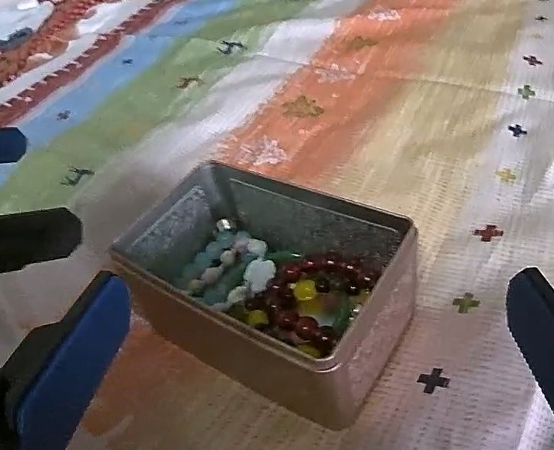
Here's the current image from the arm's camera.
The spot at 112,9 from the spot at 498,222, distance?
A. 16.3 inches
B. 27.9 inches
B. 27.9 inches
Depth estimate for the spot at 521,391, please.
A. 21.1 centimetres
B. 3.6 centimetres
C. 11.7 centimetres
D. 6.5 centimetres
A. 21.1 centimetres
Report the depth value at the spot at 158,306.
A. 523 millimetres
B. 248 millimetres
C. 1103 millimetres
B. 248 millimetres
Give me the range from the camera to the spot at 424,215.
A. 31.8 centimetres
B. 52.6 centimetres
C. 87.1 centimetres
A. 31.8 centimetres
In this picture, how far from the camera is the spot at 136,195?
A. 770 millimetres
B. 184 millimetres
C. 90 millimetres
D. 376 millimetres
D. 376 millimetres
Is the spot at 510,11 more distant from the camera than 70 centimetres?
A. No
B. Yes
A. No
